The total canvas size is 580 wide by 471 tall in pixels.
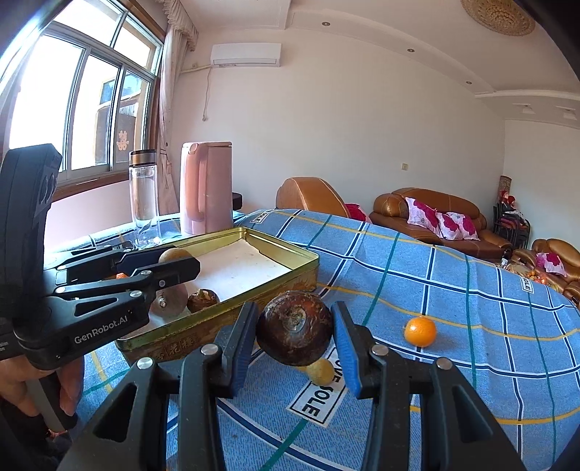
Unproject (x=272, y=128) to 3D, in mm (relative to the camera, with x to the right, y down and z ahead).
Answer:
(-228, -1381, 2270)

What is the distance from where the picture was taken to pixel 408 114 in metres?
2.272

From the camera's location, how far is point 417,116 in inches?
89.75

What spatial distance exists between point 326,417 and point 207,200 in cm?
46.0

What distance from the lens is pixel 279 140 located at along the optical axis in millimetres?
2332

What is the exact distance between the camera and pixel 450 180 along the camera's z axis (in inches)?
103.36

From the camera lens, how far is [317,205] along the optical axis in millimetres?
1351

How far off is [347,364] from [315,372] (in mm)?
112

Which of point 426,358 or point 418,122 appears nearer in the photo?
point 426,358

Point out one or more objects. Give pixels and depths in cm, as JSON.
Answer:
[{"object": "brown bulb-like fruit", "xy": [202, 300], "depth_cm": 24.3}]

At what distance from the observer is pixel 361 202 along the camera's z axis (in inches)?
105.81

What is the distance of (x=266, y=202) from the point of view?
102.23 inches

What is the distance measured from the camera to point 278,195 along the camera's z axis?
2056 mm

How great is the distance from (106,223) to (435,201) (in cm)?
347.8

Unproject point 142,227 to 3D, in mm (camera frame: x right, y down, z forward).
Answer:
(-322, -47, 396)

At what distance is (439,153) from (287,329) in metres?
3.492

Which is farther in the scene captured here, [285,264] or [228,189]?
[228,189]
